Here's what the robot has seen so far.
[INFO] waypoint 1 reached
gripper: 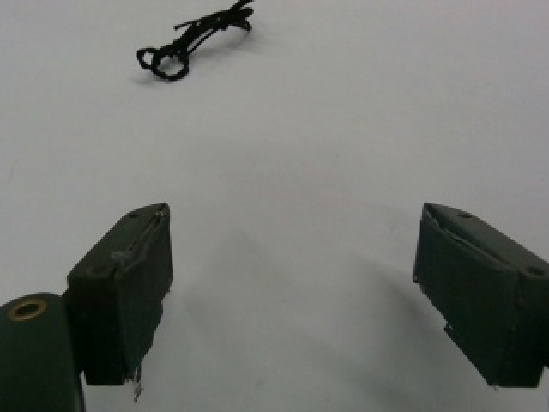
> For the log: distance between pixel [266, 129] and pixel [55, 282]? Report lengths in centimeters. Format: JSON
{"result_cm": 9.5}
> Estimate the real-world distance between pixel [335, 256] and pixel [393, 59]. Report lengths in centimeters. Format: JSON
{"result_cm": 11.5}
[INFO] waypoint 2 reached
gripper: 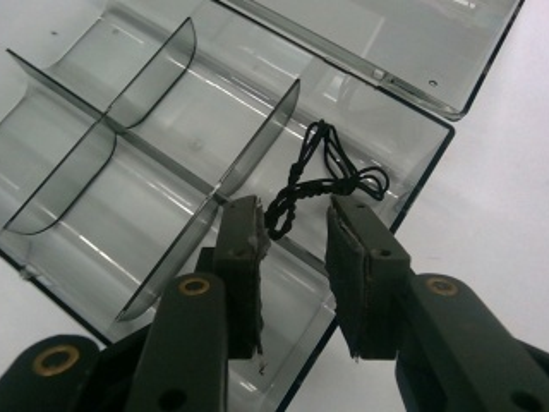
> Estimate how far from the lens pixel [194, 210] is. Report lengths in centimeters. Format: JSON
{"result_cm": 16.5}
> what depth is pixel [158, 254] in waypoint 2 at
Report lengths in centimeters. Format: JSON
{"result_cm": 16.0}
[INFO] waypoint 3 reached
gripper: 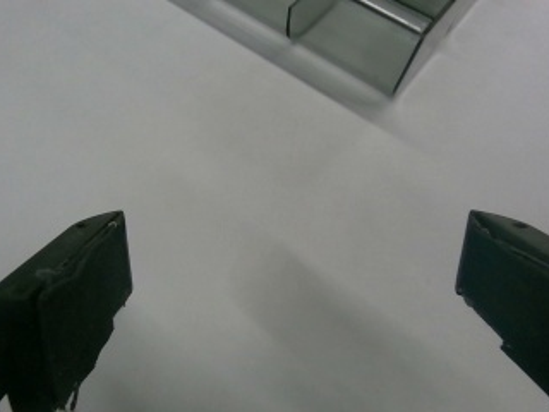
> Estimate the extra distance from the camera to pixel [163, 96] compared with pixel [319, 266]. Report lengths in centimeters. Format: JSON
{"result_cm": 3.1}
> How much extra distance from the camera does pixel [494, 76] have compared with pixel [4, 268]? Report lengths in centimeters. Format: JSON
{"result_cm": 5.7}
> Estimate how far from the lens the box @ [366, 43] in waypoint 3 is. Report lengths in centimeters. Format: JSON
{"result_cm": 20.0}
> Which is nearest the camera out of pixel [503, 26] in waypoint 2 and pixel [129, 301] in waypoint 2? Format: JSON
{"result": "pixel [129, 301] in waypoint 2"}
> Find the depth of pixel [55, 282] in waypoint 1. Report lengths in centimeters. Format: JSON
{"result_cm": 11.5}
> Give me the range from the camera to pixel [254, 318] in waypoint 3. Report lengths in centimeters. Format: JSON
{"result_cm": 14.0}
